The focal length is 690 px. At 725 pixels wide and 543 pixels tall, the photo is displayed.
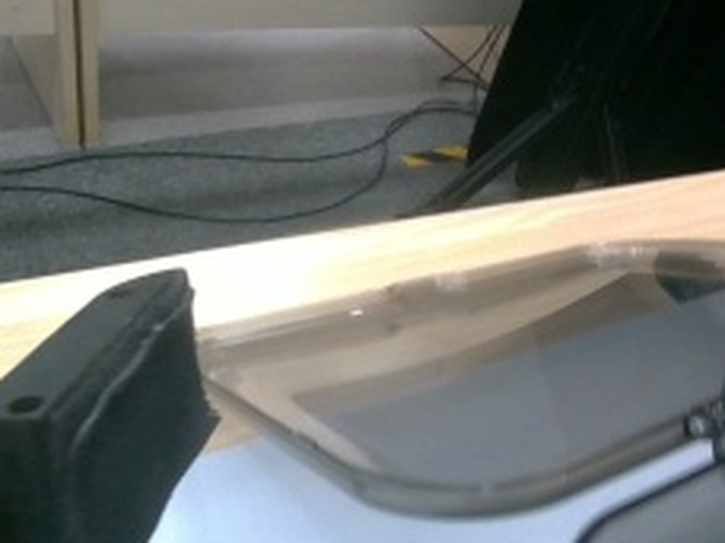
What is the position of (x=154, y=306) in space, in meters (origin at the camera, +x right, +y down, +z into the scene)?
(-0.026, 0.004, 0.088)

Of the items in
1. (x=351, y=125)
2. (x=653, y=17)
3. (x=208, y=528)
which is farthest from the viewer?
(x=351, y=125)

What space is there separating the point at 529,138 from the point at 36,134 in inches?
38.22

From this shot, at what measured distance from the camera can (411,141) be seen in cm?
173.3

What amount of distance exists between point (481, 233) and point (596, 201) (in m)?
0.093

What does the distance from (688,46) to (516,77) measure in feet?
1.117

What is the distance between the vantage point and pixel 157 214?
1297 millimetres

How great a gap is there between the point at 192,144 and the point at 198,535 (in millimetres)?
1386

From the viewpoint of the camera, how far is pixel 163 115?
153.7 cm

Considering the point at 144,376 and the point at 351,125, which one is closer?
the point at 144,376

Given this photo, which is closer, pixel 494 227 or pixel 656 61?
pixel 494 227

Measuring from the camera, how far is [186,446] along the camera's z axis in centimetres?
9.5

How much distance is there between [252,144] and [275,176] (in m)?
0.114

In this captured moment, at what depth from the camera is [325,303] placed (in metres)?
0.282

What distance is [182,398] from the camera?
3.66 inches

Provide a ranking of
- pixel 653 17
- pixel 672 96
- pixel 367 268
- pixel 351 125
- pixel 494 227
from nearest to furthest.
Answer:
1. pixel 367 268
2. pixel 494 227
3. pixel 653 17
4. pixel 672 96
5. pixel 351 125

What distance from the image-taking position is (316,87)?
1.730 meters

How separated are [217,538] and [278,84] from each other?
160.2 cm

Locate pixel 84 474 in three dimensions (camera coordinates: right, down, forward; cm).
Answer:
(-2.7, 2.0, 6.9)

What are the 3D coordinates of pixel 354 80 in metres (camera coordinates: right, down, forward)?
(-0.019, -0.491, 1.776)

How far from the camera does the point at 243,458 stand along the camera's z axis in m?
0.194

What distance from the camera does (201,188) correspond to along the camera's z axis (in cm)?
138.5
